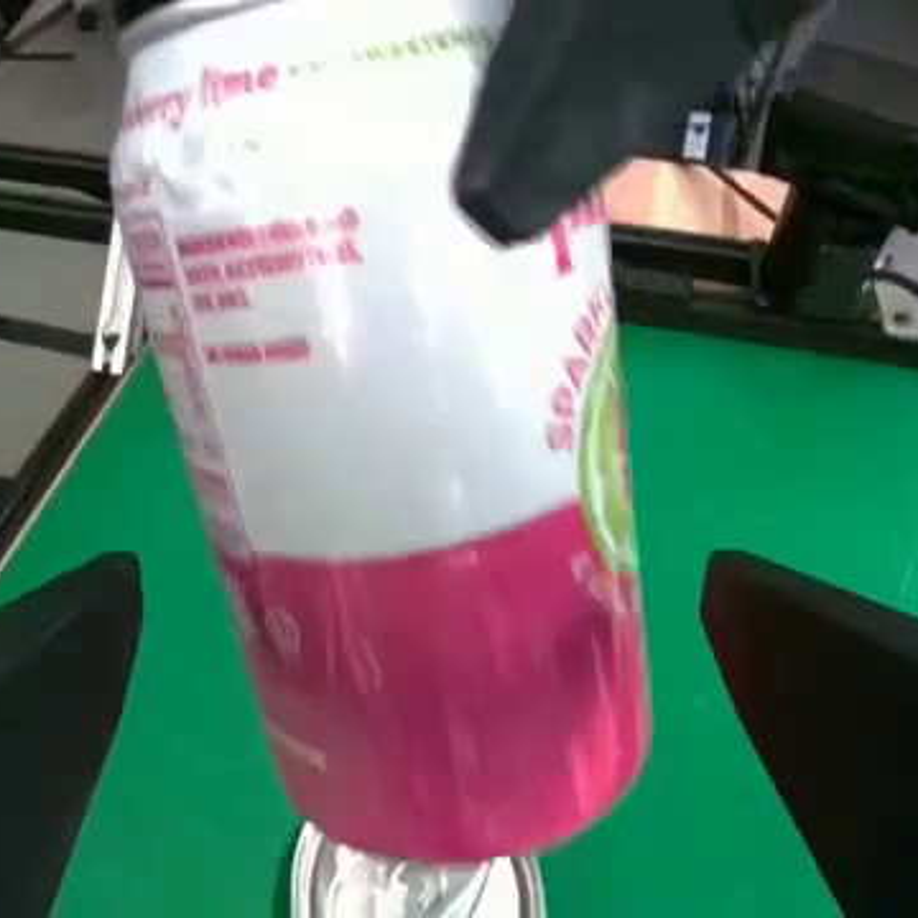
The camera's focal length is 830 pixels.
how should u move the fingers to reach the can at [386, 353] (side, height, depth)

0.8 cm to the left, 3.4 cm up, 0.6 cm back

